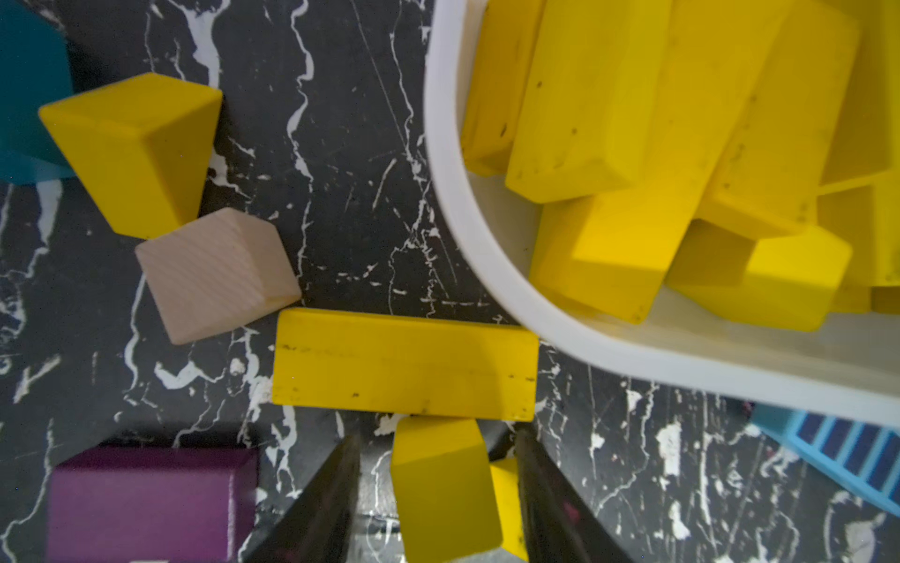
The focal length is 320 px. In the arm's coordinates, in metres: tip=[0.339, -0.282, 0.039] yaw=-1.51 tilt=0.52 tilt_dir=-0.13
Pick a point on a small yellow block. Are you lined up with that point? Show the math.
Small yellow block: at (444, 488)
Where the gripper would land: (440, 452)
Offset right in the picture ≈ 0.000 m
Offset up in the picture ≈ -0.004 m
Picture right, in the arm's axes = (cos(yaw), sin(yaw)) = (cos(-1.51), sin(-1.51)) = (0.061, -0.998)
Picture up, in the arm's axes = (-sin(yaw), cos(yaw)) = (0.998, 0.061)
Move = offset right × picture right + offset up × picture up = 0.000 × (0.061, -0.998) + (-0.004) × (0.998, 0.061) = (-0.004, 0.000) m
New position = tip + move = (0.339, -0.282) + (-0.004, 0.000) = (0.335, -0.282) m
Distance to move = √((-0.004)² + 0.000²) = 0.004 m
Lined up (within 0.02 m)? 0.004 < 0.02, so yes
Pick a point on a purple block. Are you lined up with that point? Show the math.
Purple block: at (147, 502)
Where the gripper would land: (440, 452)
Offset right in the picture ≈ -0.093 m
Offset up in the picture ≈ -0.017 m
Picture right, in the arm's axes = (cos(yaw), sin(yaw)) = (cos(-1.51), sin(-1.51)) = (0.061, -0.998)
Picture up, in the arm's axes = (-sin(yaw), cos(yaw)) = (0.998, 0.061)
Move = offset right × picture right + offset up × picture up = -0.093 × (0.061, -0.998) + (-0.017) × (0.998, 0.061) = (-0.023, 0.092) m
New position = tip + move = (0.339, -0.282) + (-0.023, 0.092) = (0.316, -0.190) m
Distance to move = √((-0.023)² + 0.092²) = 0.095 m
Lined up (within 0.02 m)? 0.095 ≥ 0.02, so no
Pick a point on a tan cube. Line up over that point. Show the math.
Tan cube: at (213, 273)
Where the gripper would land: (440, 452)
Offset right in the picture ≈ -0.064 m
Offset up in the picture ≈ 0.051 m
Picture right, in the arm's axes = (cos(yaw), sin(yaw)) = (cos(-1.51), sin(-1.51)) = (0.061, -0.998)
Picture up, in the arm's axes = (-sin(yaw), cos(yaw)) = (0.998, 0.061)
Move = offset right × picture right + offset up × picture up = -0.064 × (0.061, -0.998) + 0.051 × (0.998, 0.061) = (0.047, 0.067) m
New position = tip + move = (0.339, -0.282) + (0.047, 0.067) = (0.386, -0.215) m
Distance to move = √(0.047² + 0.067²) = 0.082 m
Lined up before moving (within 0.02 m)? 0.082 ≥ 0.02, so no
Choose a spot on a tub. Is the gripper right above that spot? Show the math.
Tub: at (444, 147)
Where the gripper would land: (440, 452)
Offset right in the picture ≈ -0.003 m
Offset up in the picture ≈ 0.070 m
Picture right, in the arm's axes = (cos(yaw), sin(yaw)) = (cos(-1.51), sin(-1.51)) = (0.061, -0.998)
Picture up, in the arm's axes = (-sin(yaw), cos(yaw)) = (0.998, 0.061)
Move = offset right × picture right + offset up × picture up = -0.003 × (0.061, -0.998) + 0.070 × (0.998, 0.061) = (0.070, 0.007) m
New position = tip + move = (0.339, -0.282) + (0.070, 0.007) = (0.409, -0.275) m
Distance to move = √(0.070² + 0.007²) = 0.070 m
Lined up (within 0.02 m)? 0.070 ≥ 0.02, so no
